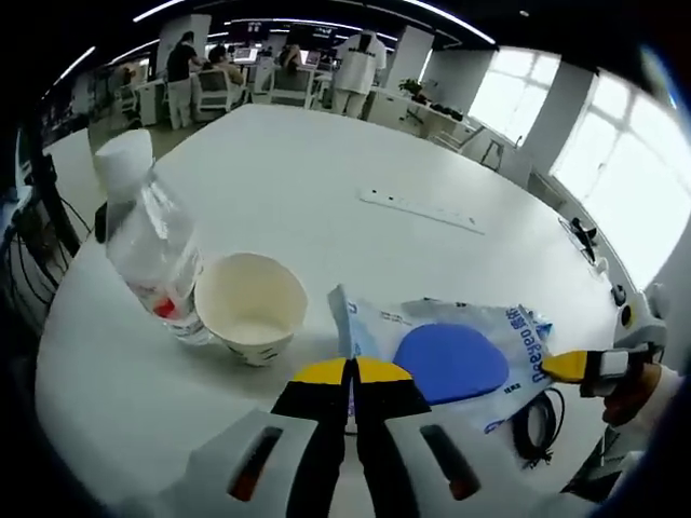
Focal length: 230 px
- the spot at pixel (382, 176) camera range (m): 0.463
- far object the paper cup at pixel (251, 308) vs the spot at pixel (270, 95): spot at pixel (270, 95)
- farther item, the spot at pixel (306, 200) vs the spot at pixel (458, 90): spot at pixel (458, 90)
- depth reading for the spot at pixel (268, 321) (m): 0.192
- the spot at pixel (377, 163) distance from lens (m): 0.508
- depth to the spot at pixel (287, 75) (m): 1.673
